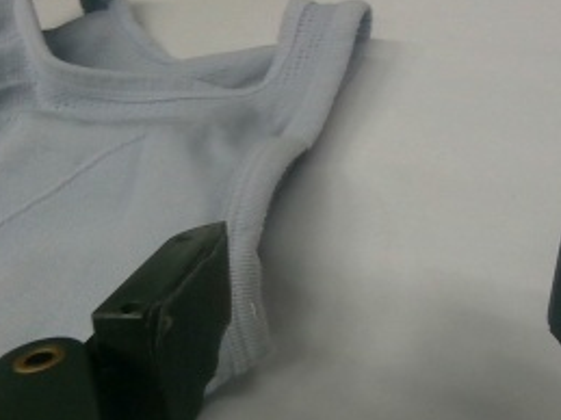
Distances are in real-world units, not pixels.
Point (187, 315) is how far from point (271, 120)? approximately 16.9 centimetres
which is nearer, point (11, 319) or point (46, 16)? point (11, 319)
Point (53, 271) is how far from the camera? approximately 20.6 centimetres
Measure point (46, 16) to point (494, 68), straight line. approximately 32.1 centimetres
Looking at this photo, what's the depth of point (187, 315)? approximately 7.7 centimetres
